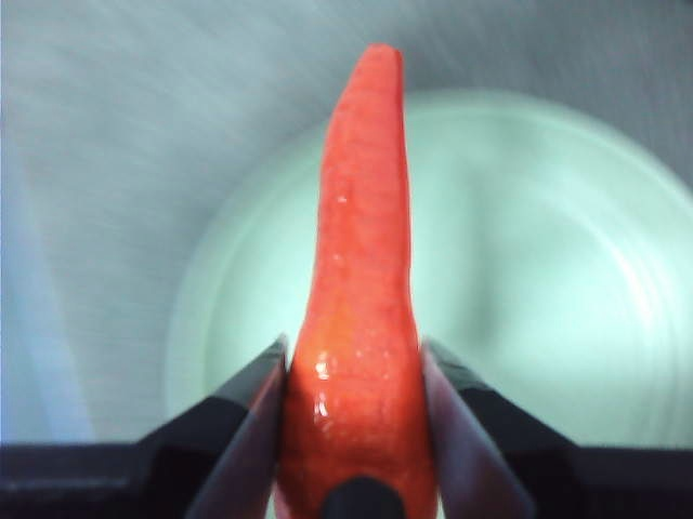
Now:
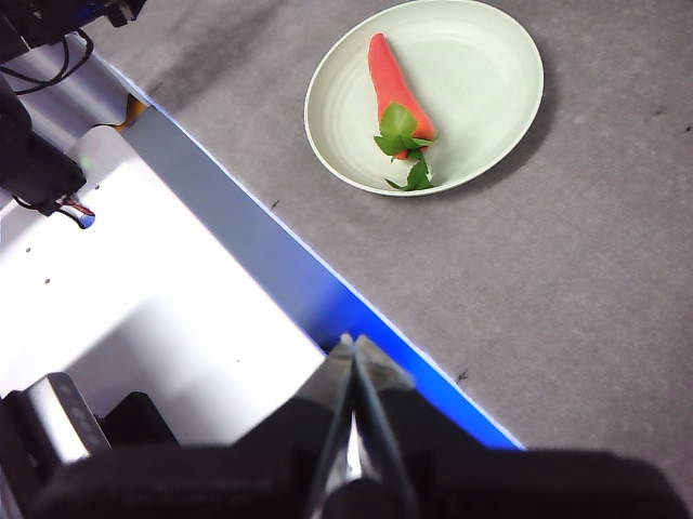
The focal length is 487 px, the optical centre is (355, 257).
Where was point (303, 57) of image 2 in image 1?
[247, 128]
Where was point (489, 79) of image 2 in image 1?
[591, 313]
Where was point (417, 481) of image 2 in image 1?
on the gripper
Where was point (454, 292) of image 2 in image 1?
out of view
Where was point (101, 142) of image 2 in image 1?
out of view
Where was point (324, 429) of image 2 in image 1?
on the gripper
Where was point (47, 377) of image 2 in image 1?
out of view
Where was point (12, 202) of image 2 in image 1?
out of view
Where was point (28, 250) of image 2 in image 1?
out of view
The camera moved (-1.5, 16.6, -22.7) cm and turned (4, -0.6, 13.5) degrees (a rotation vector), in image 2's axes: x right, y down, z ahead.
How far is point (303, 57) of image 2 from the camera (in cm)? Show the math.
Same point in image 1: (247, 128)
Lens distortion: small
Without the rotation = (247, 128) rotated by (-4, 0.6, -13.5) degrees = (231, 191)
Shift in y = 191 − 57 = 134 px
Pixels from centre = 191 − 257 = -66 px
Depth = (focal length × move down − pixels from centre × move ahead) / shift = (487 × 16.6 − (-66) × (-22.7)) / 134 = (8084.2 − 1498.2) / 134 = 6586 / 134 = 49.1 cm
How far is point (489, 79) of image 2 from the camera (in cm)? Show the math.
Same point in image 1: (591, 313)
Lens distortion: small
Without the rotation = (591, 313) rotated by (-4, 0.6, -13.5) degrees = (610, 290)
Shift in y = 290 − 79 = 211 px
Pixels from centre = 290 − 257 = 33 px
Depth = (focal length × move down − pixels from centre × move ahead) / shift = (487 × 16.6 − 33 × (-22.7)) / 211 = (8084.2 − (-749.1)) / 211 = 8833.3 / 211 = 41.9 cm
